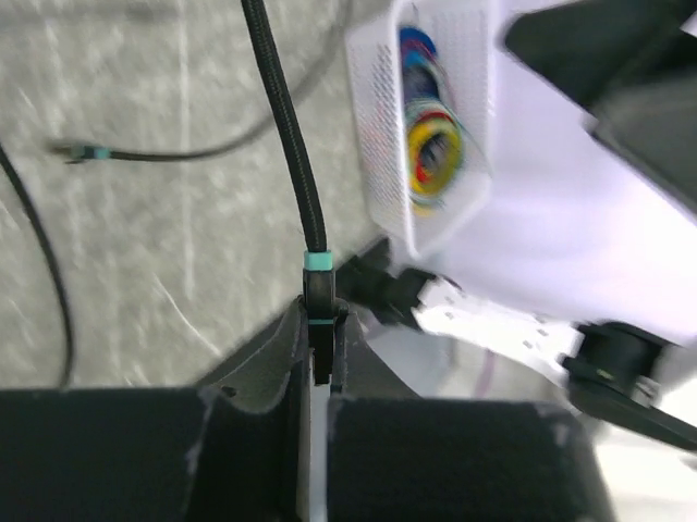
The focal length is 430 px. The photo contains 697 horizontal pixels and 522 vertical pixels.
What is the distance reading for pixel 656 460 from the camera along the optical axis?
0.987 meters

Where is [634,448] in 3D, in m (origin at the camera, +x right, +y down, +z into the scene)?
(0.685, 0.442, 1.005)

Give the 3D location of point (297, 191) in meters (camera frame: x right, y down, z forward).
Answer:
(-0.015, -0.022, 0.131)

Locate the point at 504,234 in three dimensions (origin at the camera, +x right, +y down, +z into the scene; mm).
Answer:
(304, -57, 820)

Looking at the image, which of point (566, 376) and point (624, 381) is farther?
point (566, 376)

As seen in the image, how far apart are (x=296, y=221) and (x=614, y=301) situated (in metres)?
0.598

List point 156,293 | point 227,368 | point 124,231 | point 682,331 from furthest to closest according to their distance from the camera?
1. point 682,331
2. point 227,368
3. point 156,293
4. point 124,231

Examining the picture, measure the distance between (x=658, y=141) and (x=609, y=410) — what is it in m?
0.374

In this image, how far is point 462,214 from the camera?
715 mm

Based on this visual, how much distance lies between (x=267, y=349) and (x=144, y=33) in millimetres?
378

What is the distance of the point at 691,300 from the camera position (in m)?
0.681

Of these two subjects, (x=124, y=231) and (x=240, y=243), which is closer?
(x=124, y=231)

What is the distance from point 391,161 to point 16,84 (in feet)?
1.271

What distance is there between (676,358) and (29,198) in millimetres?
569

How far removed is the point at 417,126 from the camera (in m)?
0.637

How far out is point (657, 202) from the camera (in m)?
0.631

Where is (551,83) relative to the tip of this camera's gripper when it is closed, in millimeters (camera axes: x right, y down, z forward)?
(103, -103, 51)

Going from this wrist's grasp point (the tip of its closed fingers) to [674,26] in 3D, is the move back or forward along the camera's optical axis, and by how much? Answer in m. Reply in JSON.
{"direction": "forward", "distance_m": 0.036}

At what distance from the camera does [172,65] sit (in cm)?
39.1

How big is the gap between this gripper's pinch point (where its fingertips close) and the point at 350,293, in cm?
52.1

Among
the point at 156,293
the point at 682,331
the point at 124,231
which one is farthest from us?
the point at 682,331

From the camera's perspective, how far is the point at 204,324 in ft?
1.636

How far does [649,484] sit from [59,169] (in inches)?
53.50

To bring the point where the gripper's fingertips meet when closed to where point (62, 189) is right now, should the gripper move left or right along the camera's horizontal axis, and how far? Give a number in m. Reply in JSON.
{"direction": "left", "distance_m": 0.231}

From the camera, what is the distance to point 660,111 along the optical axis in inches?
5.10

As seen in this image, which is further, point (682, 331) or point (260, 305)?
point (682, 331)

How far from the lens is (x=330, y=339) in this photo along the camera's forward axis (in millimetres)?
108
